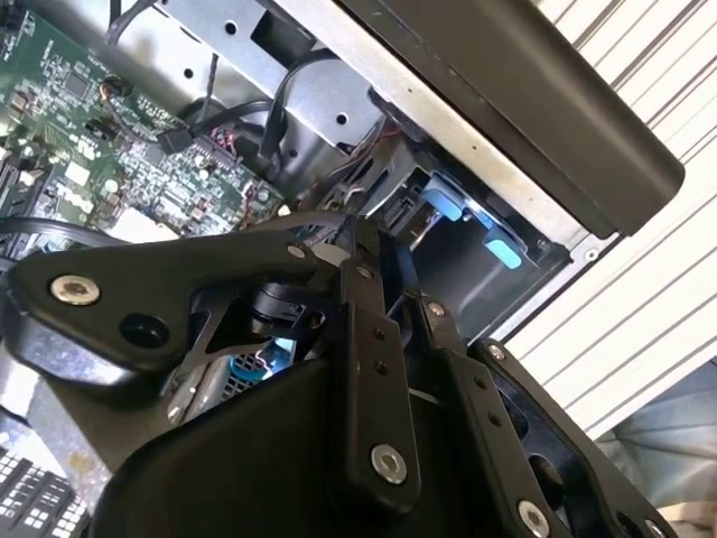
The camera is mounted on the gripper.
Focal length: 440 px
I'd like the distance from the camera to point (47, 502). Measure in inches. 13.0in
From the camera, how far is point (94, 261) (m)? 0.074m
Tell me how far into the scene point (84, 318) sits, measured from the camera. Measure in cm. 6.4cm
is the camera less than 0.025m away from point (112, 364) no
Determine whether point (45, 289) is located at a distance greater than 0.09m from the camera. no
